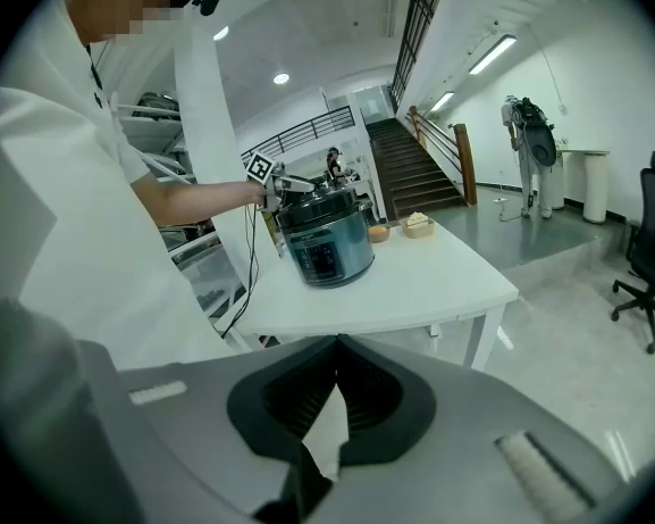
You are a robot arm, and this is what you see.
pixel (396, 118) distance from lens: 4.67 m
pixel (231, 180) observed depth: 0.96 m
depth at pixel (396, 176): 3.19 m
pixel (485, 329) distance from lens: 0.31 m
